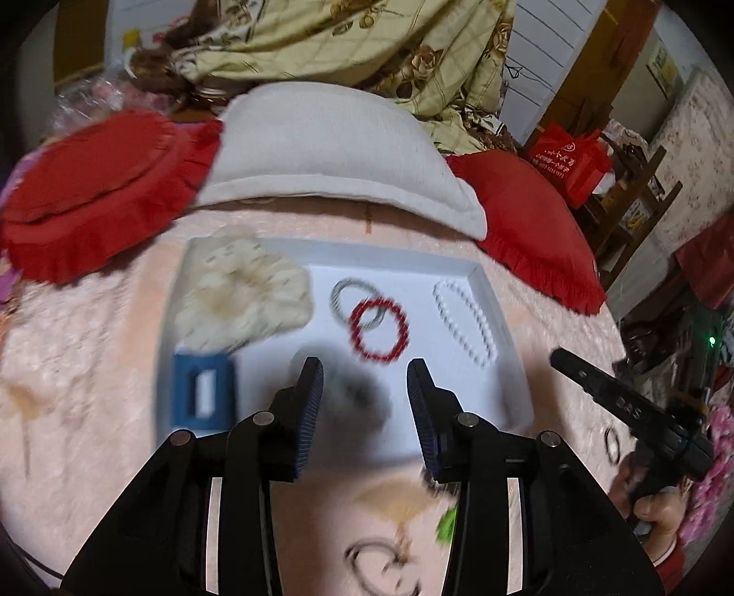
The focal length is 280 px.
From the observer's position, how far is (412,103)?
722 mm

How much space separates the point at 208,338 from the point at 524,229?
1.506ft

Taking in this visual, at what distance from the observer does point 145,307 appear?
209mm

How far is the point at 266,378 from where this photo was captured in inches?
8.70

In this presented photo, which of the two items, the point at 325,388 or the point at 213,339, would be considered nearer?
the point at 213,339

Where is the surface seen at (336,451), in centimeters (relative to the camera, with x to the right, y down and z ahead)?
(-2.2, 12.3, 20.5)

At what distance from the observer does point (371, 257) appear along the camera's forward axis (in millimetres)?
308

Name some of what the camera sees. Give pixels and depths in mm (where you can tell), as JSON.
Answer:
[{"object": "grey pillow", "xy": [330, 151], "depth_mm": 294}, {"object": "thin metal bracelet", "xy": [381, 564]}, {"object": "blue clip", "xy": [202, 389], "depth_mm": 197}, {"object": "grey cord ring", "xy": [341, 296]}, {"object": "red bead bracelet", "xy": [379, 329]}, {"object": "grey fluffy tie", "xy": [357, 394]}]

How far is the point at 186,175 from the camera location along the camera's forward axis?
0.254 metres

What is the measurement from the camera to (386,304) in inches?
11.28

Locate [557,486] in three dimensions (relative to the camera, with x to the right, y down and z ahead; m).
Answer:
(0.050, 0.048, 0.047)

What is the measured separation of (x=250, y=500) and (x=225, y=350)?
0.175 meters

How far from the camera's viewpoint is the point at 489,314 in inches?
12.54

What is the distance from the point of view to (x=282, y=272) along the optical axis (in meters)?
0.248

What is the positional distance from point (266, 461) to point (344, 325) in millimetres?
207

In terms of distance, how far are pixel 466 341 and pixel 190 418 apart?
0.280 meters

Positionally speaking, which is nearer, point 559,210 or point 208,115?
point 559,210

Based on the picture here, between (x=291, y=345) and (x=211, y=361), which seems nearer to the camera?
(x=211, y=361)
